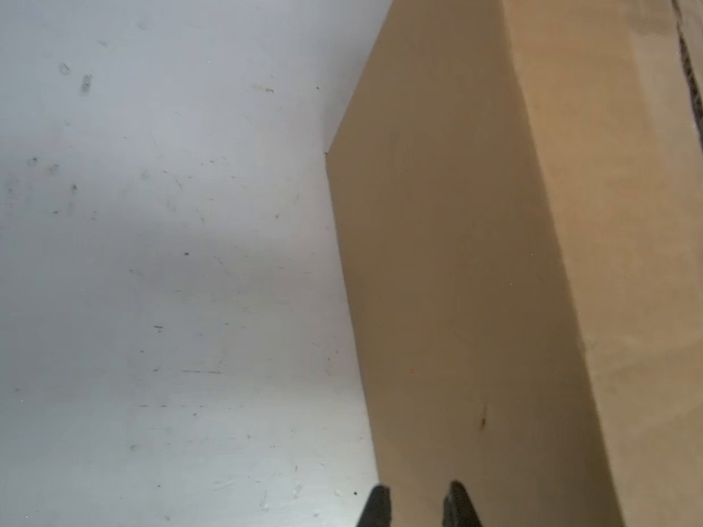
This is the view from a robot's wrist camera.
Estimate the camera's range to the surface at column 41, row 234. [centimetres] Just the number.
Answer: 20.3
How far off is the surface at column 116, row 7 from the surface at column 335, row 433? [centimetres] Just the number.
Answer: 24.7
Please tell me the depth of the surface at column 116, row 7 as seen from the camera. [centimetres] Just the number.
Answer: 23.8
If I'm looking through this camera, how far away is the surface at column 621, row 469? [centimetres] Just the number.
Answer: 7.0
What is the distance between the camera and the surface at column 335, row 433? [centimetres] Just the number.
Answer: 21.2
